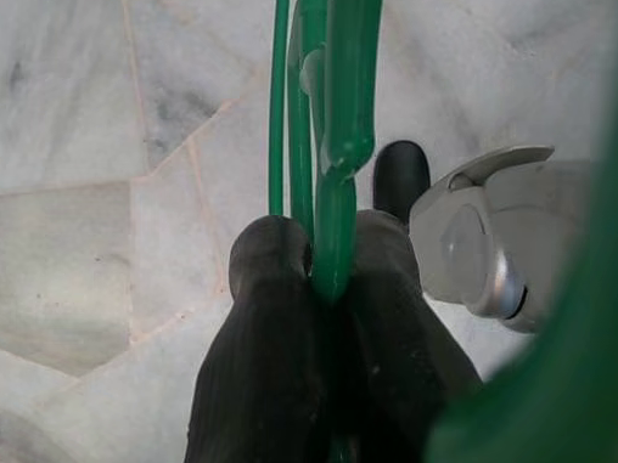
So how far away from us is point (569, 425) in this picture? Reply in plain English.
Point (569, 425) has a depth from the camera of 82 mm.

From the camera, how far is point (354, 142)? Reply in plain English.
Point (354, 142) has a depth from the camera of 63 mm.

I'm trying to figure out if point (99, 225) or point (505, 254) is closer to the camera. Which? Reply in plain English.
Between point (505, 254) and point (99, 225), the nearer to the camera turns out to be point (505, 254).

